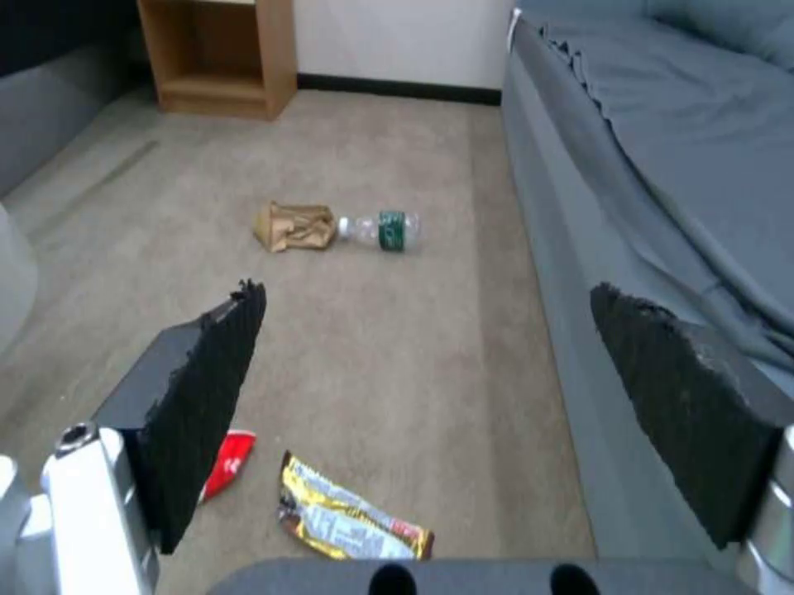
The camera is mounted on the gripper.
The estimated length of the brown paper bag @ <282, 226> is 18cm.
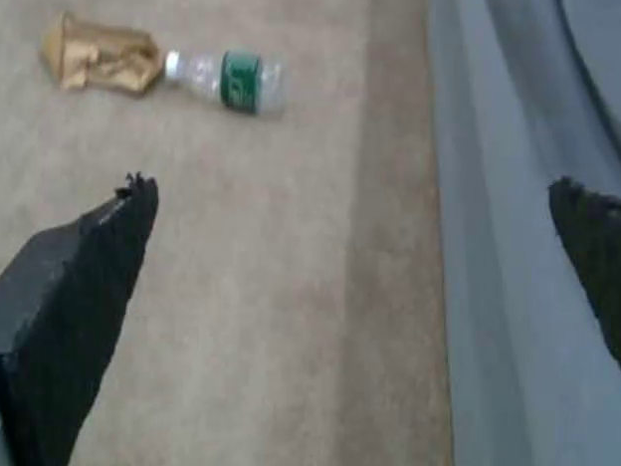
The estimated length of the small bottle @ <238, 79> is 18cm.
